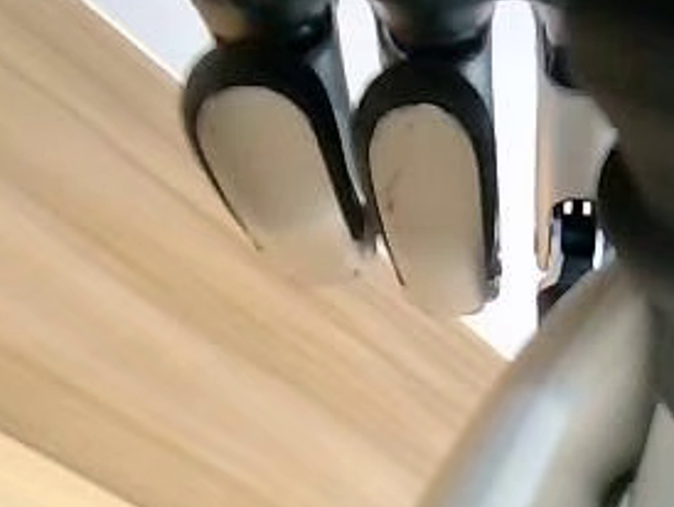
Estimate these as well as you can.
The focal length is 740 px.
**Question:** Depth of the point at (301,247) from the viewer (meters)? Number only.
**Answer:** 0.103

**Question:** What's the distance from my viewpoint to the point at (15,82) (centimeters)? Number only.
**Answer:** 13.4

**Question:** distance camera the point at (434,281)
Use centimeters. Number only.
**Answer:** 9.8

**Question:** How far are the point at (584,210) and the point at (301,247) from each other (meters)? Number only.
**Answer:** 0.039

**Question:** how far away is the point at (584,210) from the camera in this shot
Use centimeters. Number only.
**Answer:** 10.2

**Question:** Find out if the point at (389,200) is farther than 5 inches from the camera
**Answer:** no

